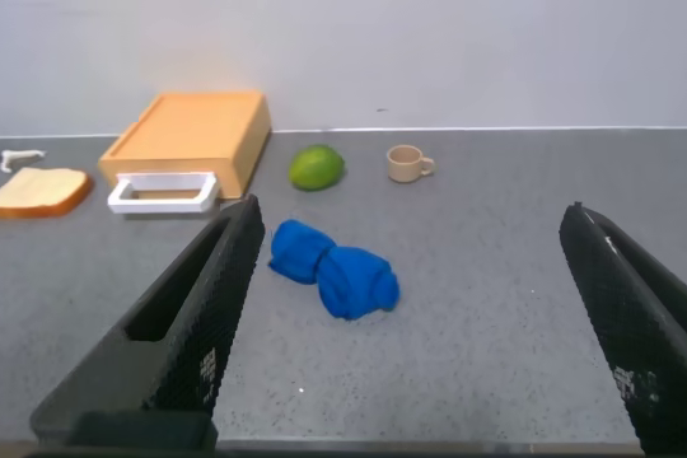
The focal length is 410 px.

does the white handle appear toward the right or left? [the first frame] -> left
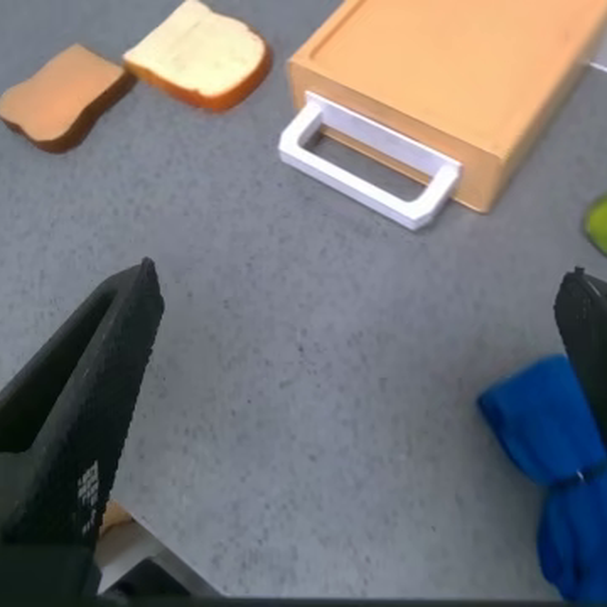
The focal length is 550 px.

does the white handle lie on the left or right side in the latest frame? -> right
